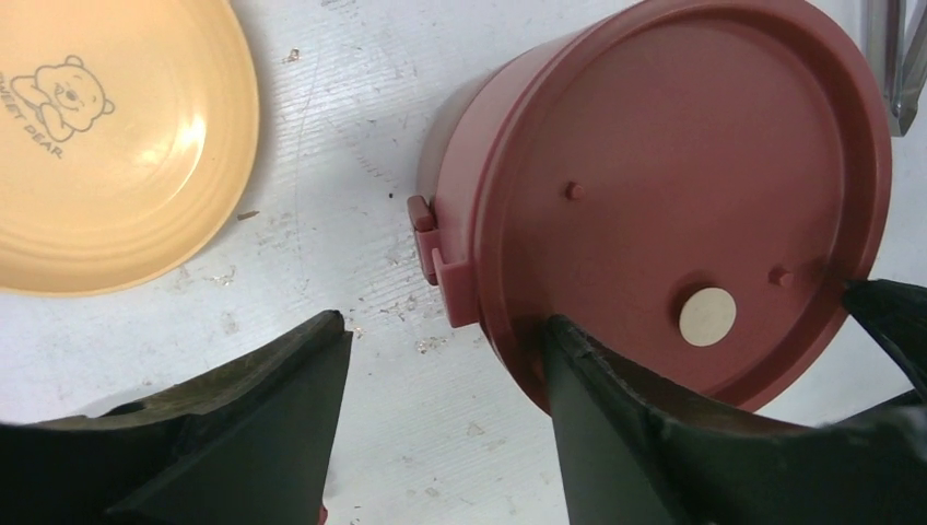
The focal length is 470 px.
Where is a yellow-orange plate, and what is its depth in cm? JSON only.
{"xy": [109, 164], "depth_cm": 24.9}
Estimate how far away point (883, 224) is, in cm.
16.2
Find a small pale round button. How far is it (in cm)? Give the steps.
Position in the image: (707, 316)
Endpoints: (707, 288), (707, 346)
Size in pixels = 346 - 288 = 58 px
Actual size ≈ 2.0 cm
Distance = focal length · actual size / size in pixels = 470 · 2.0 / 58 = 16.2 cm
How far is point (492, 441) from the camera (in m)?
0.356
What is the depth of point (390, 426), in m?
0.334
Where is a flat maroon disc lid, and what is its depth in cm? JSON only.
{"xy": [678, 164], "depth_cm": 14.7}
